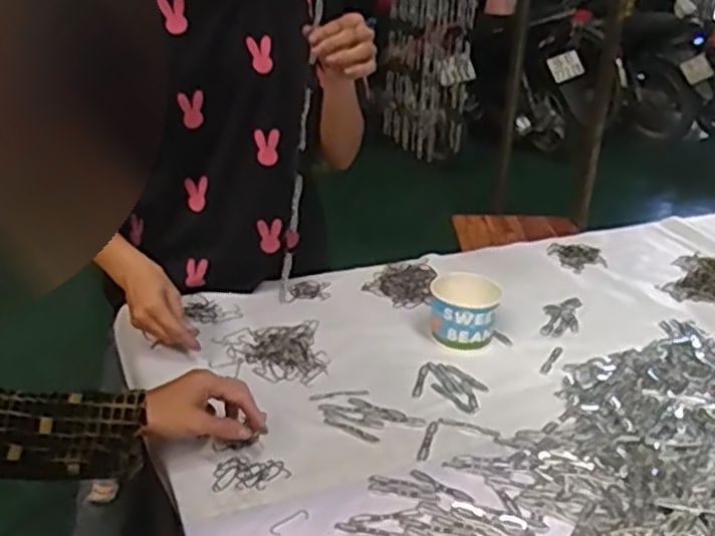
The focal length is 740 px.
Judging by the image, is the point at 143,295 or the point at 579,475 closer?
the point at 579,475

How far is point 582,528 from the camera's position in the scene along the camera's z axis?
2.267ft

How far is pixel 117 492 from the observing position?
113.9 cm

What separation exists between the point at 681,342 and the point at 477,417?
33.4 centimetres

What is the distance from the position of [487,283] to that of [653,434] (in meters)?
0.31

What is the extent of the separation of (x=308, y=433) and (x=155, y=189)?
44.0 cm

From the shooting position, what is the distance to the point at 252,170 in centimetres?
103.8

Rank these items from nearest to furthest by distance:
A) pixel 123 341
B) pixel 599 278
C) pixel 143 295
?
pixel 143 295 < pixel 123 341 < pixel 599 278

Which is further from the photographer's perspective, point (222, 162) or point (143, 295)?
point (222, 162)

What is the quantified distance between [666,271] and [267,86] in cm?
70.5

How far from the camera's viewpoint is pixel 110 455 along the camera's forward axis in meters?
0.71

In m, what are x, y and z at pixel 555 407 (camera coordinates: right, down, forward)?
(0.230, 0.161, 0.862)

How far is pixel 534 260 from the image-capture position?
4.088 feet

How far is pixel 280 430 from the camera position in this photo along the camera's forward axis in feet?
2.66

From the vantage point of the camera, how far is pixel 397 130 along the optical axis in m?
1.99

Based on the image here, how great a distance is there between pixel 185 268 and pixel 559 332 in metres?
0.54

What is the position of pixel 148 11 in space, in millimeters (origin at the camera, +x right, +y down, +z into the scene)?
(-287, -352, 1020)

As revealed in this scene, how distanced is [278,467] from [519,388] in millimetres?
316

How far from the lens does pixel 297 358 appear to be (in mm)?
945

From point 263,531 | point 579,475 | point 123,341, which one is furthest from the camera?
point 123,341

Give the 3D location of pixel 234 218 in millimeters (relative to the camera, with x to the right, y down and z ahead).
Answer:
(-174, -70, 1052)

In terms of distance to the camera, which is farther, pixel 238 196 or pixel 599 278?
pixel 599 278

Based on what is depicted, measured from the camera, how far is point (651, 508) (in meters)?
0.69
